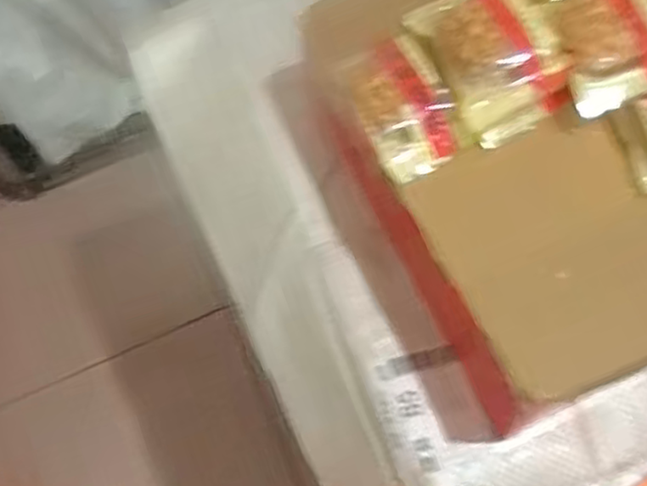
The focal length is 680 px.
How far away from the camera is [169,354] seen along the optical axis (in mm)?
1207

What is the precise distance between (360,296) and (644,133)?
248 millimetres

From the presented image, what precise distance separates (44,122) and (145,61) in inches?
25.43

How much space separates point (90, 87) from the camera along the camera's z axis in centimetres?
116.2

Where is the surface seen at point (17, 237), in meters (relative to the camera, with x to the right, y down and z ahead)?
(-0.582, -0.008, 1.346)

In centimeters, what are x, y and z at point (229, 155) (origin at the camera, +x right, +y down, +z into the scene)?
(-7.6, -7.2, 57.0)

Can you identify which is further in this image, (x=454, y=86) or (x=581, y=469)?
(x=454, y=86)

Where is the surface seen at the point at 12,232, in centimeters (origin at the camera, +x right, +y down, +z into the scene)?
(-59.4, -1.8, 135.1)

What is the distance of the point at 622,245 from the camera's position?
48.1 centimetres

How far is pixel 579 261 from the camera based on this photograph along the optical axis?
0.48m

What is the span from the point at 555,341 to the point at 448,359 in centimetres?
7.5

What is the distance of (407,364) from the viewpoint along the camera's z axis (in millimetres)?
456

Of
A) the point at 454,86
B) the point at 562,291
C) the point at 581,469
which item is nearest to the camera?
the point at 581,469

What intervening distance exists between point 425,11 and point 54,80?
782mm

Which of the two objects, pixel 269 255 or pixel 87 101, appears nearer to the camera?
pixel 269 255

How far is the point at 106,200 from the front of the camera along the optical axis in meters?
1.36

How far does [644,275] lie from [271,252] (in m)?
0.27

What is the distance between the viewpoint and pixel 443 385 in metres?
0.45

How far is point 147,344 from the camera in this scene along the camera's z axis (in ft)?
3.98

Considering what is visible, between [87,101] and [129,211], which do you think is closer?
[87,101]

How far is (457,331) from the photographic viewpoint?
18.25 inches

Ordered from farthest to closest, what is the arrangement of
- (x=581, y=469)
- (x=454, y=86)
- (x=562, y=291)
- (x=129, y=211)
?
(x=129, y=211)
(x=454, y=86)
(x=562, y=291)
(x=581, y=469)

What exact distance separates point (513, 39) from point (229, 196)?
0.25 meters
